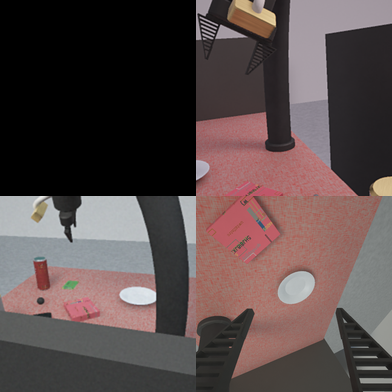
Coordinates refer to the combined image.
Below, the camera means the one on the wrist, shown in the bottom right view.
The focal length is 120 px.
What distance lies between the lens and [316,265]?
1.388ft

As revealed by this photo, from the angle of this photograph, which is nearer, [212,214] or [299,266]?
[212,214]

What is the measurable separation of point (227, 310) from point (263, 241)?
0.25 metres

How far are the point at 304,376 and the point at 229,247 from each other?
74.7 cm

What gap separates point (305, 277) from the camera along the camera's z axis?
0.43m

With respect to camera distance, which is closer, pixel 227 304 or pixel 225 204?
pixel 225 204

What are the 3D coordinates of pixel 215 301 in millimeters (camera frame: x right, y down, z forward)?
(-219, 21, 366)

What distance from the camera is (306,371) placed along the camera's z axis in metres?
0.72

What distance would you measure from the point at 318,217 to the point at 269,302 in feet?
1.01

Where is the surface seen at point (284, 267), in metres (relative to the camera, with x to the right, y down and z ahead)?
(-0.030, -0.082, 0.379)

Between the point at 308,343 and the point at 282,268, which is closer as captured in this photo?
the point at 282,268

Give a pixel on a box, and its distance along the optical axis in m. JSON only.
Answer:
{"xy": [244, 228], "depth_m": 0.261}

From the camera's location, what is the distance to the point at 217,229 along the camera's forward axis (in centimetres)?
24.6

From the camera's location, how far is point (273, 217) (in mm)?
286

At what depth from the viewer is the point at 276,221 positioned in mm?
293

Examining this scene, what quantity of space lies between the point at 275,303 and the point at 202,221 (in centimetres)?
29.3

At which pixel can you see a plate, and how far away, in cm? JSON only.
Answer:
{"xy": [296, 287], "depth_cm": 44.7}

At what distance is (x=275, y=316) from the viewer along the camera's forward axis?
0.51 metres

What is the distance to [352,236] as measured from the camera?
1.323 ft
